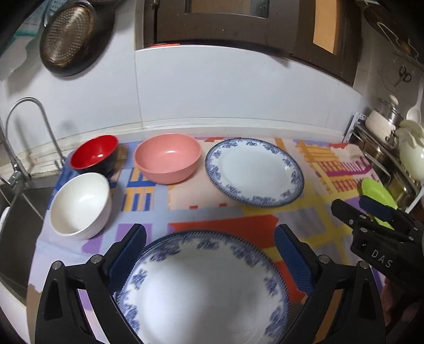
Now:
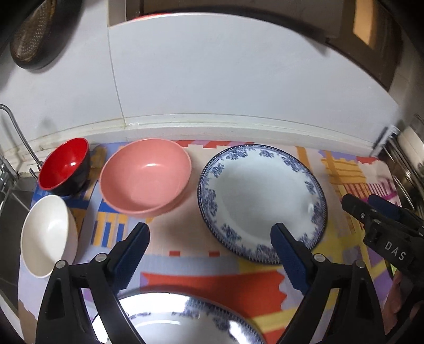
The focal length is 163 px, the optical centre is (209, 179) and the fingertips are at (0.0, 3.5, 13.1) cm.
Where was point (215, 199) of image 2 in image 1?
[218, 170]
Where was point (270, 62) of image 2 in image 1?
[250, 77]
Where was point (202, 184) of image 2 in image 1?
[207, 162]
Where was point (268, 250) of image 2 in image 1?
[261, 199]
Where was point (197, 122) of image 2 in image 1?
[199, 124]
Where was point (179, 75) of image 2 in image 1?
[186, 89]
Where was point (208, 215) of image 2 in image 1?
[215, 179]
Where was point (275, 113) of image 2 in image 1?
[256, 114]
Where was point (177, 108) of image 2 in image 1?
[184, 114]
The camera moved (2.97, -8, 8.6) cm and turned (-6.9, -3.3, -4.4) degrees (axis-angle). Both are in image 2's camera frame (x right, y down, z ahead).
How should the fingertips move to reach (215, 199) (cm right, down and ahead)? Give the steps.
In image 1: (218, 170)
Lens distortion: small
With the camera's turn undone = (218, 170) rotated by (6.9, 3.3, 4.4) degrees = (229, 151)
Disparity in y = 151 - 199 = -48 px
Pixels from centre = 151 - 179 = -28 px
Depth = (focal length * move down - pixels from centre * move ahead) / disparity = (163 * (-8) - (-28) * 8.6) / (-48) = (-1304 - (-240.8)) / (-48) = -1063.2 / (-48) = 22.2 cm
Right of the camera = (x - centre x) * depth / focal length = (215 - 209) * 22.2 / 163 = 0.8 cm
Down from the camera = (y - centre y) * depth / focal length = (199 - 179) * 22.2 / 163 = 2.7 cm
From the fingertips = (right, down, depth) - fingertips = (0.8, 2.7, 22.2) - (0.0, 3.5, 13.1) = (0.8, -0.8, 9.1) cm
Would closing now pinch that exact spot? no
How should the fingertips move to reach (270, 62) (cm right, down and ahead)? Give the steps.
In image 1: (250, 77)
Lens distortion: too large to triangulate
Estimated depth ~ 19.6 cm
Right of the camera ~ 9.7 cm
Down from the camera ~ -18.6 cm
From the fingertips = (right, down, depth) - fingertips = (9.7, -18.6, 19.6) - (0.0, 3.5, 13.1) = (9.7, -22.1, 6.5) cm
Would closing now pinch that exact spot? no
